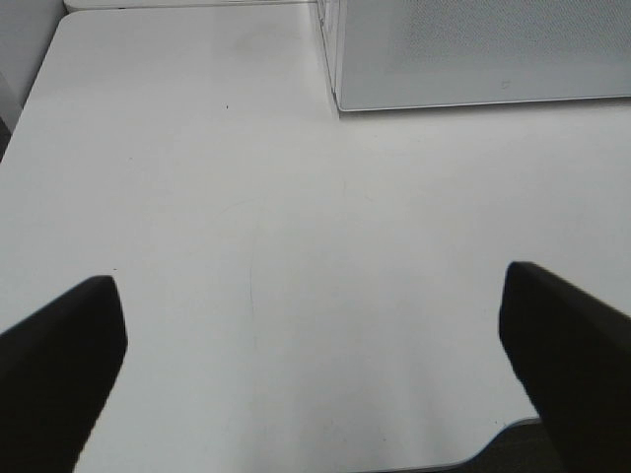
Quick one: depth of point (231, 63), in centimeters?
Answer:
60.9 centimeters
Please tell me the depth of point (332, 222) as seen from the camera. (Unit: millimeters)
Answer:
443 millimeters
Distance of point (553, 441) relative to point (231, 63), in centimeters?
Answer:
57.9 centimeters
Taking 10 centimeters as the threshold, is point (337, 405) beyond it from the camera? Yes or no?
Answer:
yes
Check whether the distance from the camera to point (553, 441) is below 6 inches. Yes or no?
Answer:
yes
